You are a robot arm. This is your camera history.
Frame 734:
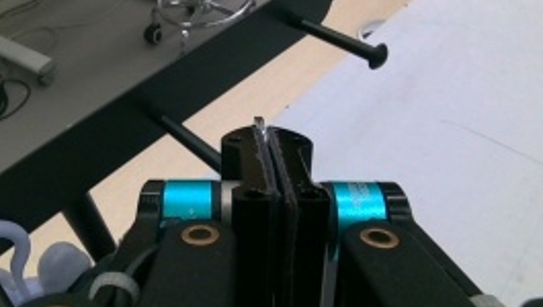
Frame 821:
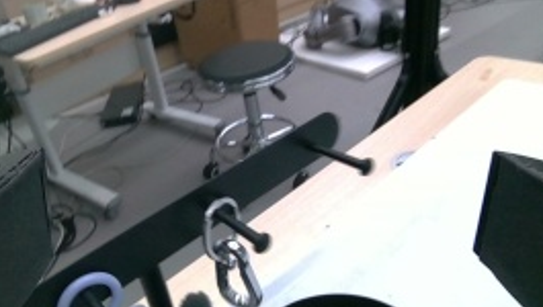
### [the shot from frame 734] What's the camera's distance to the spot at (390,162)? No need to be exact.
36 cm

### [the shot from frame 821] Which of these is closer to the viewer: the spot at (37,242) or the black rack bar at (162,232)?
the spot at (37,242)

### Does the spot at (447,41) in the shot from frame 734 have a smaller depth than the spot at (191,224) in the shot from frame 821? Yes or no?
no

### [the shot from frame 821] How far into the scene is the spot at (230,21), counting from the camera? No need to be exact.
221 cm

